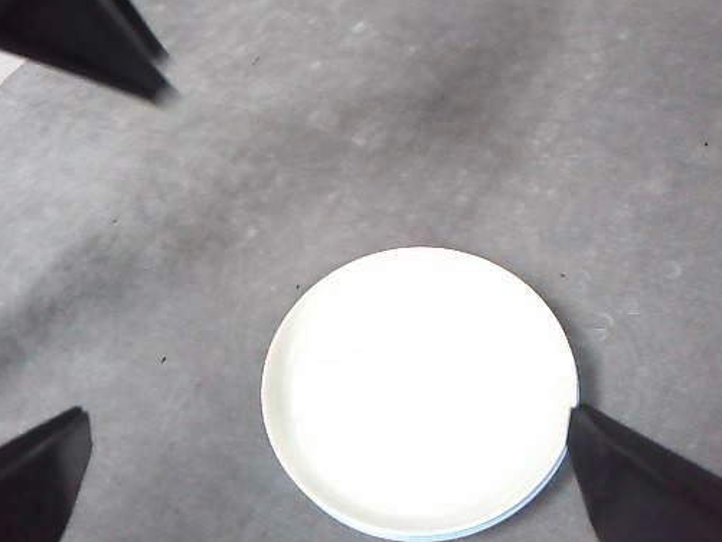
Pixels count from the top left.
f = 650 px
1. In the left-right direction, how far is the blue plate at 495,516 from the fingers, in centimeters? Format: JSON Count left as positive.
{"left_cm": -9.4}
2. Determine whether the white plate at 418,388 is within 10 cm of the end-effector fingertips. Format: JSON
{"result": false}
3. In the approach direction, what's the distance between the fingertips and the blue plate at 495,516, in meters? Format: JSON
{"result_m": 0.189}
